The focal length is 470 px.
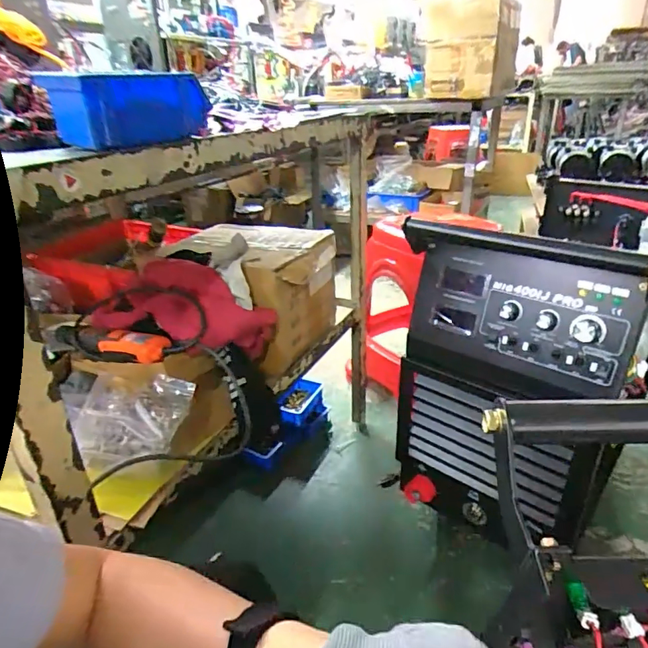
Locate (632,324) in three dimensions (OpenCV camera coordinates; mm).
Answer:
(378, 0, 582)

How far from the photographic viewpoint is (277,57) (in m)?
2.462

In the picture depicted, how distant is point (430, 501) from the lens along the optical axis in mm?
871

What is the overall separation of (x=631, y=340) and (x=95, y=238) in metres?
1.150

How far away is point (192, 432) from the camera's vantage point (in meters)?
0.742

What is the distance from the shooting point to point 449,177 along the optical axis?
2205 millimetres

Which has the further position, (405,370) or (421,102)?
(421,102)

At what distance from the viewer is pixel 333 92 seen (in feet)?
7.104

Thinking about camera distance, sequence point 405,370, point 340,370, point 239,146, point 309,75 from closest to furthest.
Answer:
point 239,146
point 405,370
point 340,370
point 309,75

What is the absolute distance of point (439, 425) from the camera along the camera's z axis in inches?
30.84

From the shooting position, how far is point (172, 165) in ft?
1.645

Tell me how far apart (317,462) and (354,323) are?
14.21 inches

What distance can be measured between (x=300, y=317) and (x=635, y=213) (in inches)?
29.91

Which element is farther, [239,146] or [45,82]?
[239,146]

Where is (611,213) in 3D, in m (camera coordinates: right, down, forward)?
(0.636, -0.244, 1.052)

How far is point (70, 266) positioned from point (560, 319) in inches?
37.07

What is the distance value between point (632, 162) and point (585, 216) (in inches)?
53.04

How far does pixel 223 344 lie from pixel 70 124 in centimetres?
33.4

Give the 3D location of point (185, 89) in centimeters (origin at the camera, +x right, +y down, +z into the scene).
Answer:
(-15.5, -26.2, 53.0)

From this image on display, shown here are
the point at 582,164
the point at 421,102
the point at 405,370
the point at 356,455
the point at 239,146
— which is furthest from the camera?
the point at 582,164

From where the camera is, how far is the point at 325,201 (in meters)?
2.394

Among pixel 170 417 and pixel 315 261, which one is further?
pixel 315 261

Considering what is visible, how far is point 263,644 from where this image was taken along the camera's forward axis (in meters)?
0.281
